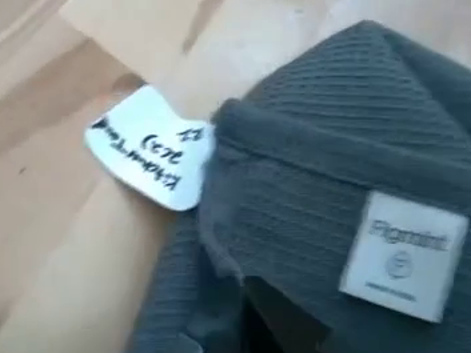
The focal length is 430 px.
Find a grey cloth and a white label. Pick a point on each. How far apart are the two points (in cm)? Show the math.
Grey cloth: at (374, 116), depth ≈ 16.0 cm
White label: at (151, 145), depth ≈ 14.3 cm
Gap in the image plane ≈ 8.2 cm
Depth gap = 16.0 − 14.3 = 1.7 cm
Distance = √(gap in the image plane² + depth gap²) = √(8.2² + 1.7²) = 8.4 cm
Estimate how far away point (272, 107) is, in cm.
16.2
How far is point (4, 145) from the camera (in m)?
0.124
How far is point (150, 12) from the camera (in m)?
0.157
